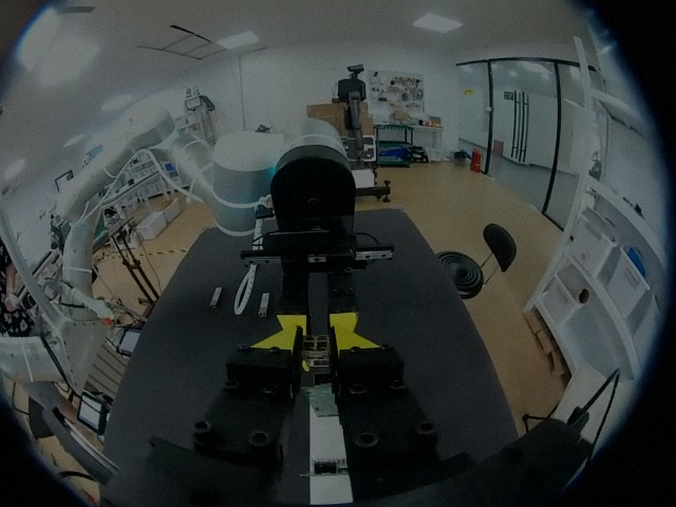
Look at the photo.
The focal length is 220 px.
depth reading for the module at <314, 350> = 11cm.
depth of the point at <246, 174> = 29cm.
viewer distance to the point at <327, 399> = 17cm.
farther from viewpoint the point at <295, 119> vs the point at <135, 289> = The point at <295, 119>.
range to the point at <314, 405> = 18cm.
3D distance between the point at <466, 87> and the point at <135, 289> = 585cm.
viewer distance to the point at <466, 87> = 277cm.
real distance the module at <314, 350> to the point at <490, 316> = 145cm.
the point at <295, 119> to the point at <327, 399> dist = 371cm.
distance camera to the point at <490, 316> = 105cm.
